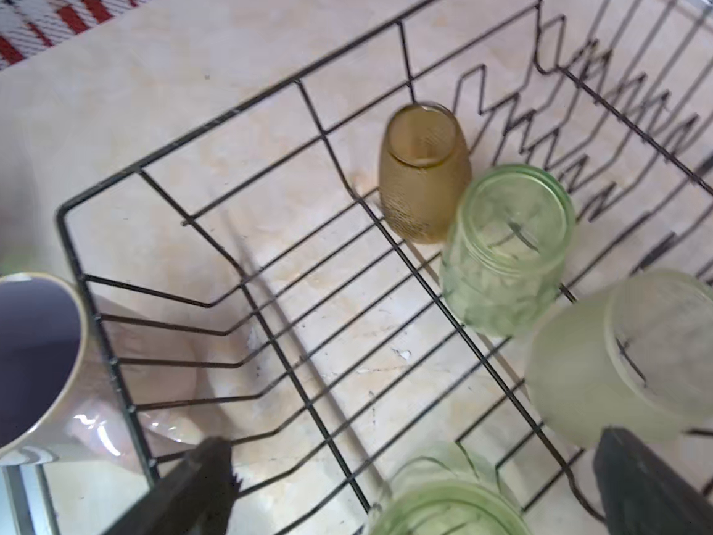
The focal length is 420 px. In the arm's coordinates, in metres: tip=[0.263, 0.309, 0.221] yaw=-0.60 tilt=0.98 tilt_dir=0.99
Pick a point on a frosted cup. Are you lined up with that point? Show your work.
Frosted cup: at (594, 364)
Going straight down, the gripper lands at: (414, 473)
Error right in the image ≈ 0.079 m
Error up in the image ≈ 0.039 m
Image right, in the arm's axes = (cos(yaw), sin(yaw)) = (cos(-0.60), sin(-0.60)) = (0.825, -0.565)
Image up, in the arm's axes = (-sin(yaw), cos(yaw)) = (0.565, 0.825)
Move = error right × image right + error up × image up = 0.079 × (0.825, -0.565) + 0.039 × (0.565, 0.825) = (0.087, -0.012) m
Target = tip + move = (0.263, 0.309) + (0.087, -0.012) = (0.350, 0.297) m
Distance to move = √(0.087² + (-0.012)²) = 0.088 m
Lined up (within 0.02 m)? 0.088 ≥ 0.02, so no
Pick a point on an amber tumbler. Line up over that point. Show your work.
Amber tumbler: at (425, 171)
Going straight down, the gripper lands at: (414, 473)
Error right in the image ≈ 0.007 m
Error up in the image ≈ 0.153 m
Image right, in the arm's axes = (cos(yaw), sin(yaw)) = (cos(-0.60), sin(-0.60)) = (0.825, -0.565)
Image up, in the arm's axes = (-sin(yaw), cos(yaw)) = (0.565, 0.825)
Move = error right × image right + error up × image up = 0.007 × (0.825, -0.565) + 0.153 × (0.565, 0.825) = (0.092, 0.122) m
Target = tip + move = (0.263, 0.309) + (0.092, 0.122) = (0.355, 0.431) m
Distance to move = √(0.092² + 0.122²) = 0.153 m
Lined up to begin with (within 0.02 m)? 0.153 ≥ 0.02, so no
